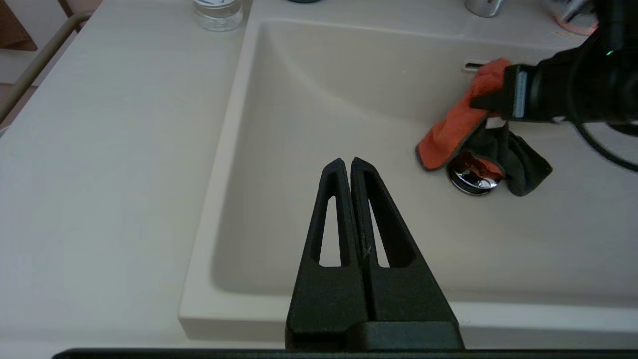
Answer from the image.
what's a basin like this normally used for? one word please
washing
What's the depth to the chrome drain plug near (473, 177)? A rough figure will do.
16 inches
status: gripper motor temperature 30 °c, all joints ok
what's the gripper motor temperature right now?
30 °c
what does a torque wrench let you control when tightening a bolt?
how tight it gets
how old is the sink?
can't tell from the photo
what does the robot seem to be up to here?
wiping a sink with a cloth
